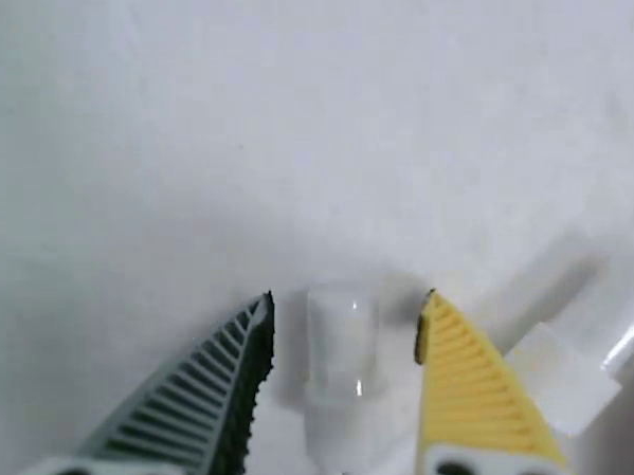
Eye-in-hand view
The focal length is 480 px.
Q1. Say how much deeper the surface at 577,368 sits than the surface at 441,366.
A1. 3.8 centimetres

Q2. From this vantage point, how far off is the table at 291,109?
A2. 14.0 centimetres

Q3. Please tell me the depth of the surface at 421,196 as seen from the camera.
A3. 14.4 centimetres

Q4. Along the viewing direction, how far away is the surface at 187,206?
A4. 14.8 centimetres

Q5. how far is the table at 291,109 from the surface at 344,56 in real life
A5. 2.1 centimetres

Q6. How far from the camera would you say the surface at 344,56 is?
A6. 13.6 centimetres

